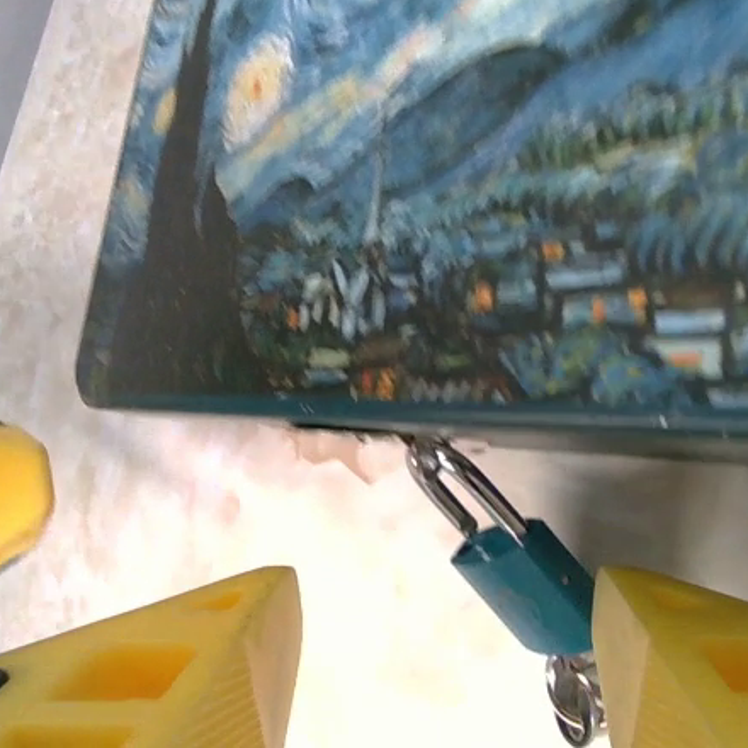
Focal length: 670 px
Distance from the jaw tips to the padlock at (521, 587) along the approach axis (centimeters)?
1.8 centimeters.
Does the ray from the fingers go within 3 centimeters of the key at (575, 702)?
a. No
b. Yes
a
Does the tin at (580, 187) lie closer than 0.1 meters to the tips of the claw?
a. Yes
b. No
a
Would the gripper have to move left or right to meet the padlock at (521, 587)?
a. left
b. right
b
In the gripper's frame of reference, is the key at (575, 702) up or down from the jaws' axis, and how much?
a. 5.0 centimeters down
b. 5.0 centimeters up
a
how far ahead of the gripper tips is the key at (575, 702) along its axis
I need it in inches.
0.8 inches.
